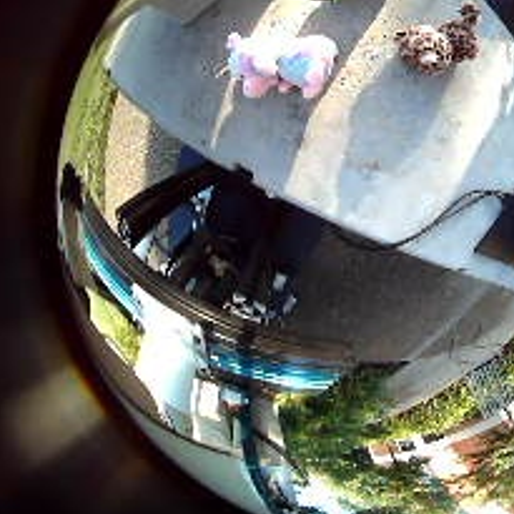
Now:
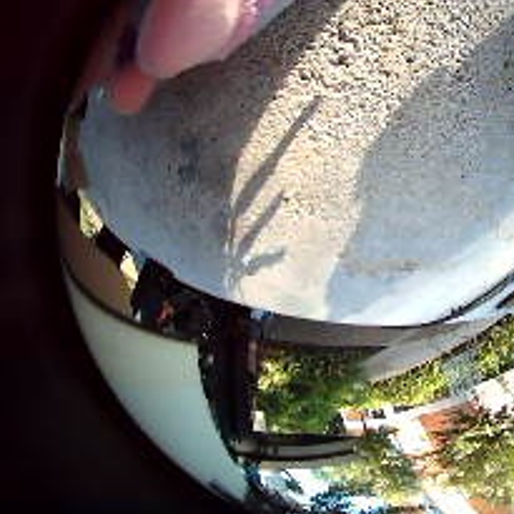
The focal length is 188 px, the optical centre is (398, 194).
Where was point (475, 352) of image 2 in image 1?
[501, 367]
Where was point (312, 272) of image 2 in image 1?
[333, 164]
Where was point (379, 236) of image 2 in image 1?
[361, 144]
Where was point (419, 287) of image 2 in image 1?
[389, 188]
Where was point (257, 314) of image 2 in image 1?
[280, 281]
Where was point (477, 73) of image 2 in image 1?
[384, 82]
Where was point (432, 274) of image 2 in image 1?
[393, 177]
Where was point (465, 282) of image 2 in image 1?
[420, 193]
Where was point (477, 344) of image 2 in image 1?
[502, 358]
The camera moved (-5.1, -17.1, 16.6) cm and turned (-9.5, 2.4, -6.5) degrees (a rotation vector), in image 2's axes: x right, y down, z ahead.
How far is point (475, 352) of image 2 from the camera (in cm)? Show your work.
In image 1: (501, 367)
Lens distortion: too large to triangulate
Depth ~ 338.7 cm
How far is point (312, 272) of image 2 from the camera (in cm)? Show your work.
In image 1: (333, 164)
Lens distortion: too large to triangulate
Depth ~ 12.6 cm
